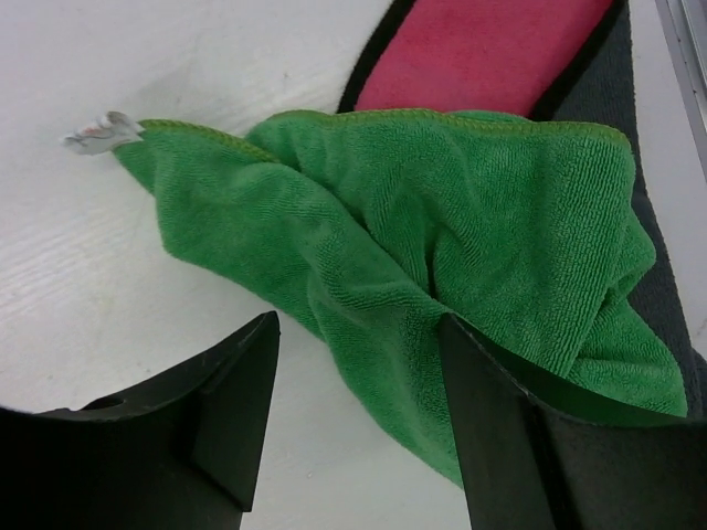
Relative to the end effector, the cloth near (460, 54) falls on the right.
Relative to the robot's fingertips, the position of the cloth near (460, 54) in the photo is higher.
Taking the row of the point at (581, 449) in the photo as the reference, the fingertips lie above it.
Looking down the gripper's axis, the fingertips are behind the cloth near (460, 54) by 0.123 m.
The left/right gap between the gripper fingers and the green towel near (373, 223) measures 0.006 m right.
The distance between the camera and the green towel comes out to 0.170 m.
